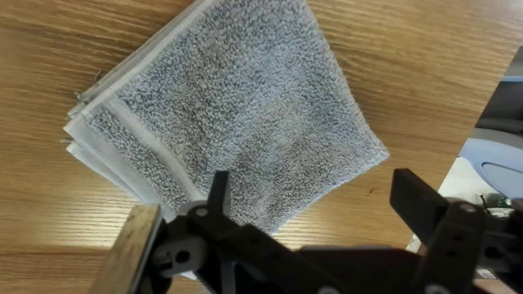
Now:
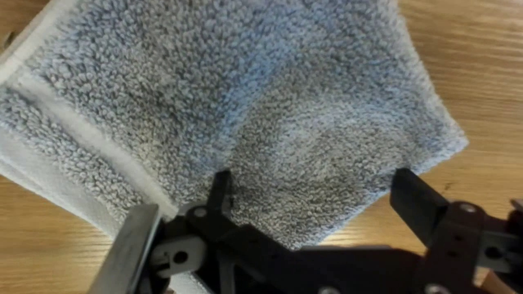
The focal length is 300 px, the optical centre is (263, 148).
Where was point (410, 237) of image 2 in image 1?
[344, 224]
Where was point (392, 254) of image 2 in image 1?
on the gripper
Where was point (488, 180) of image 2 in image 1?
hidden
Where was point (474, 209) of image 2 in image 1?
on the gripper
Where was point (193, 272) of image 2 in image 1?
on the gripper
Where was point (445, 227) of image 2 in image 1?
on the gripper
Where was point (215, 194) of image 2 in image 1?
on the gripper
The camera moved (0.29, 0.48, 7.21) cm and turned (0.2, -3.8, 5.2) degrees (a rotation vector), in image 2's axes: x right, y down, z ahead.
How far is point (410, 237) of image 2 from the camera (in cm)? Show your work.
Same point in image 1: (344, 224)
Lens distortion: small
Without the rotation = (344, 224) rotated by (-0.2, 3.8, -5.2) degrees = (373, 218)
Disparity in x = 373 − 410 = -37 px
Pixels from centre = 373 − 263 = 110 px
Depth = (focal length × move right − pixels from centre × move ahead) / disparity = (300 × 0.29 − 110 × 7.21) / (-37) = (87 − 793.1) / (-37) = -706.1 / (-37) = 19.1 cm
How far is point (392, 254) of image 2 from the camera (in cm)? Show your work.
Same point in image 1: it moves with the camera, so can't triangulate
Depth by eye ≈ 9.4 cm
